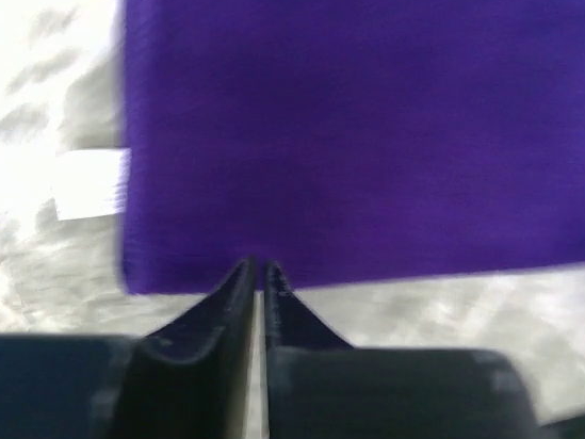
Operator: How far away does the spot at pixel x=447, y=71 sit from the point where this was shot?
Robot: It's 18.8 centimeters away.
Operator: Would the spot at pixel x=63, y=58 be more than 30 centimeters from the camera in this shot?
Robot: no
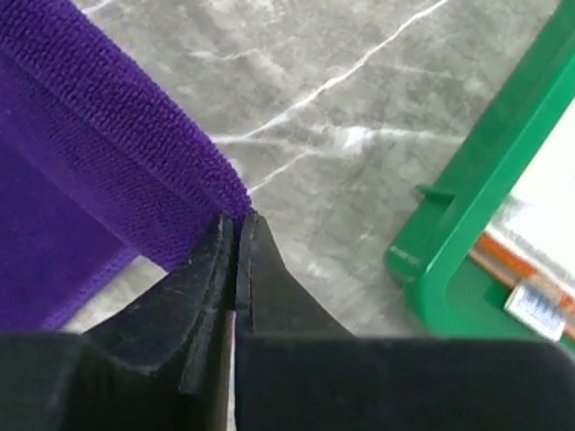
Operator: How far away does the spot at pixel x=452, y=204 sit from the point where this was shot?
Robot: It's 23.1 centimeters away.
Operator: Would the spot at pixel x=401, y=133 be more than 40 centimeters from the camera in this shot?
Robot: no
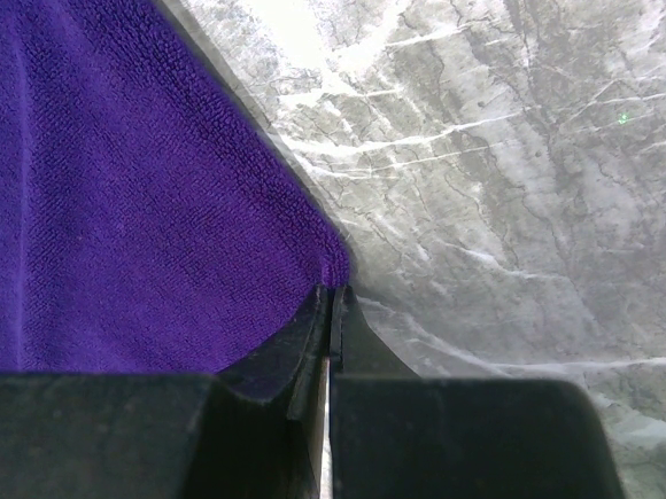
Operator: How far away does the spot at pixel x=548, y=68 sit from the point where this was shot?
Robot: It's 10.2 centimeters away.
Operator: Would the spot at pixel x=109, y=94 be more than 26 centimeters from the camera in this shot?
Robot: no
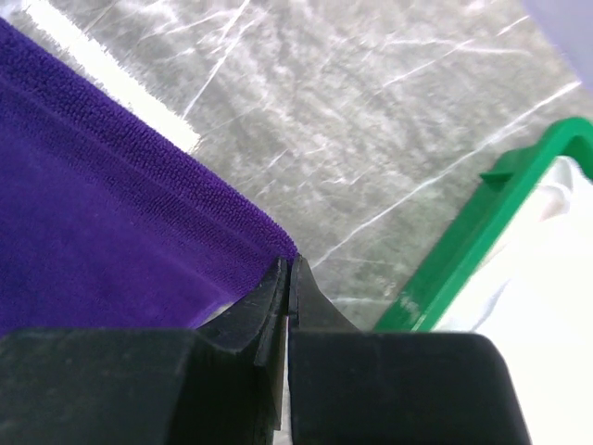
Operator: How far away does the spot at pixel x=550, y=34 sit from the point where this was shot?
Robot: It's 27.8 centimeters away.
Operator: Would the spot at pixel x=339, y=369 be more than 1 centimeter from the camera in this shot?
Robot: yes
